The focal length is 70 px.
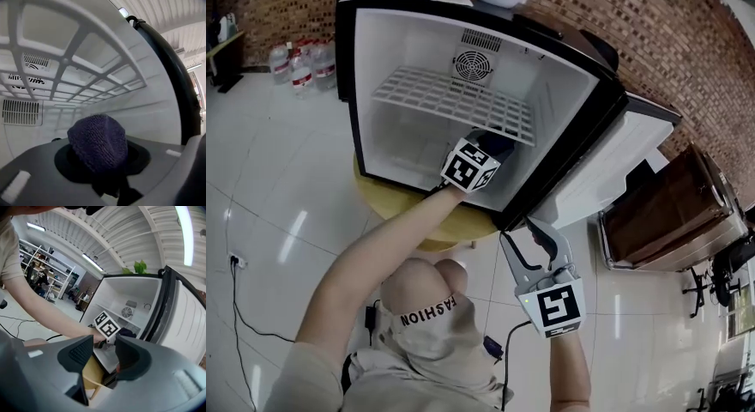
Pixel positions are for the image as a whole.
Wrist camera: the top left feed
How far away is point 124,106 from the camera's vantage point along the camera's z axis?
0.099 metres

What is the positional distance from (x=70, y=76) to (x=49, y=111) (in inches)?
4.08

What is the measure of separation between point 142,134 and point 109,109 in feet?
0.239

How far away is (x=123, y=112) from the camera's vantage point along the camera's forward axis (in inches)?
3.92

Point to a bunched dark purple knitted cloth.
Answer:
(98, 141)

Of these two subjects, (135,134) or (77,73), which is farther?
(77,73)

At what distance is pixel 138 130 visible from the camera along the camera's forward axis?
83 millimetres

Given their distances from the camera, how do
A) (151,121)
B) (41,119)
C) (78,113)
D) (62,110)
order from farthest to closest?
(78,113)
(62,110)
(41,119)
(151,121)

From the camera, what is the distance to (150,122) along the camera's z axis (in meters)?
0.074

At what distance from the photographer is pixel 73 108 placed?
152mm

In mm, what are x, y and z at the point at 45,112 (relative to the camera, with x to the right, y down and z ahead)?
(-117, 20, 107)

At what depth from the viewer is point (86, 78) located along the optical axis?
163mm

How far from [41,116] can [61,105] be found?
0.159 ft

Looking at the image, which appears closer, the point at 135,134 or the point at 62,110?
the point at 135,134

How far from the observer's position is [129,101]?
0.094 m

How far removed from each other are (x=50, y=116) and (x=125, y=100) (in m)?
0.149

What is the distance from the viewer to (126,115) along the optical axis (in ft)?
0.313

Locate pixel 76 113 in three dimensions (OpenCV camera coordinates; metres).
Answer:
(-0.067, 0.028, 0.153)
